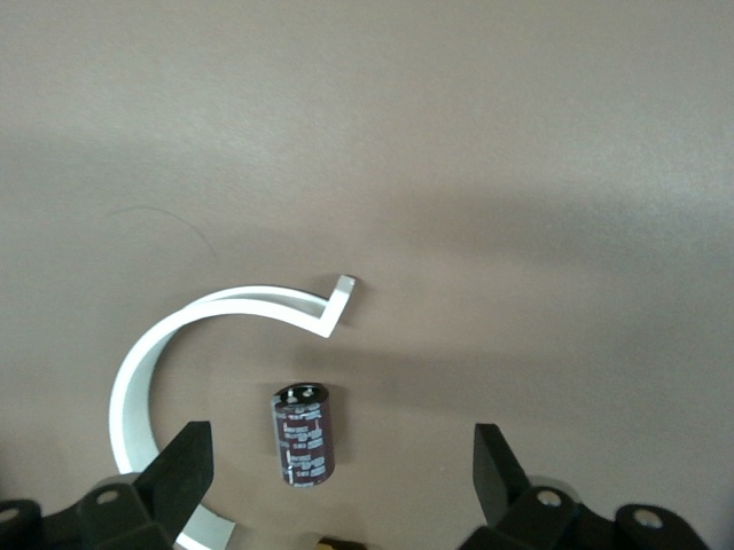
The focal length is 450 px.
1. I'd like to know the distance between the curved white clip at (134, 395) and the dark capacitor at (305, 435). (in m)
0.100
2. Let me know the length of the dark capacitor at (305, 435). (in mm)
53
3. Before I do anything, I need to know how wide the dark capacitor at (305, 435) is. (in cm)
2.8
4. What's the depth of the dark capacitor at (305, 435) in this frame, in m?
0.224
